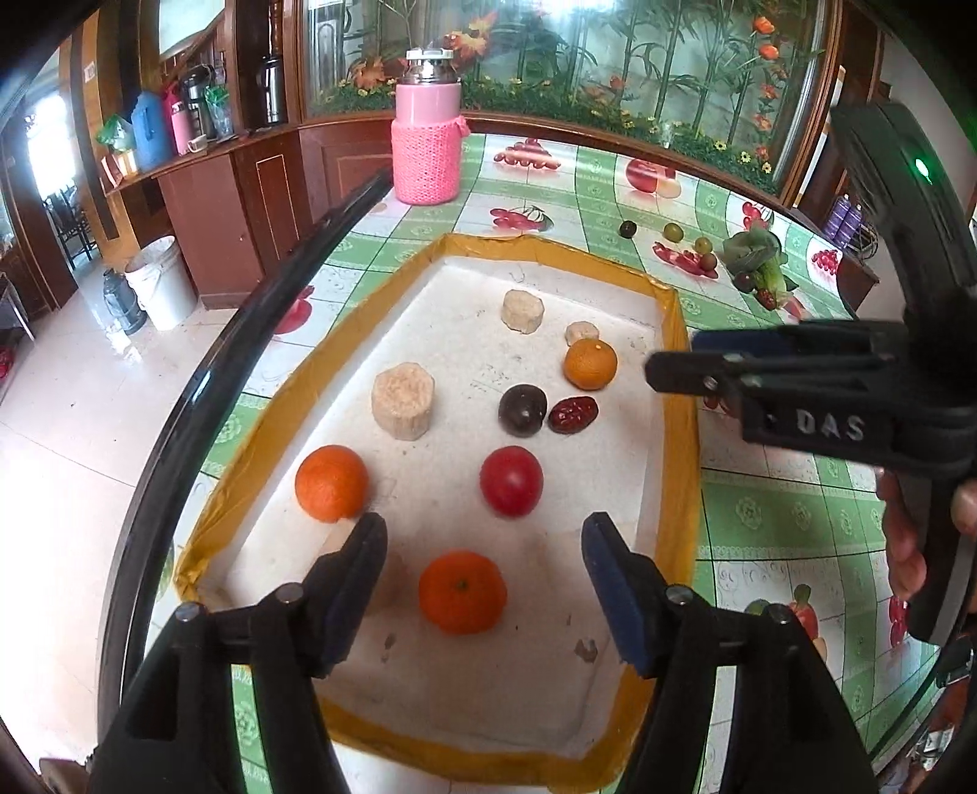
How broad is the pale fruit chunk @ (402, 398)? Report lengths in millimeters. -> 29 mm
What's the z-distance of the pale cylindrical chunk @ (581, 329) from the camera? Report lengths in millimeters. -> 238 mm
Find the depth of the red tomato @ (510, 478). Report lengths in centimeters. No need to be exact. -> 16 cm
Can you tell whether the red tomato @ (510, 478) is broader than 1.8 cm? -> Yes
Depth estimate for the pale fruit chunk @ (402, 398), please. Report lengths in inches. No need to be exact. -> 7 in
